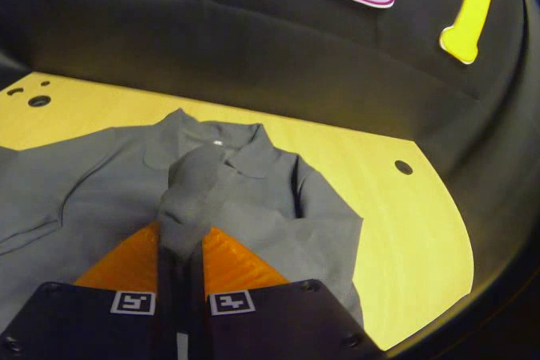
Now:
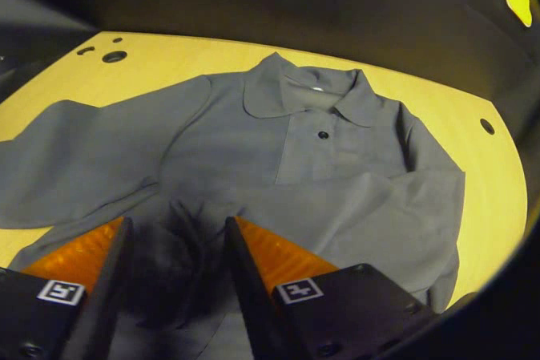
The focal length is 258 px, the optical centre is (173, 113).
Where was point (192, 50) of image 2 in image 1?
[109, 100]
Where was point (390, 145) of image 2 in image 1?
[282, 194]
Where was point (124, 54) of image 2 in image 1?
[48, 99]
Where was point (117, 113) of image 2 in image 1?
[32, 157]
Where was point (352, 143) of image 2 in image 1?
[242, 193]
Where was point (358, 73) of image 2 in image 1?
[259, 127]
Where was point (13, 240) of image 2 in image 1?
out of view
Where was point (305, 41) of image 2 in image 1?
[215, 93]
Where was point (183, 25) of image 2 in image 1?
[103, 74]
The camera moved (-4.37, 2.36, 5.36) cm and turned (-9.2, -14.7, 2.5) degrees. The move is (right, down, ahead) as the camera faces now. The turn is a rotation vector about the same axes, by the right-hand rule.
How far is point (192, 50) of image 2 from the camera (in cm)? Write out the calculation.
In image 1: (109, 100)
Lens distortion: too large to triangulate
Depth ≈ 54.1 cm
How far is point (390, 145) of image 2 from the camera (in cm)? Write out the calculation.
In image 1: (282, 194)
Lens distortion: too large to triangulate
Depth ≈ 25.6 cm
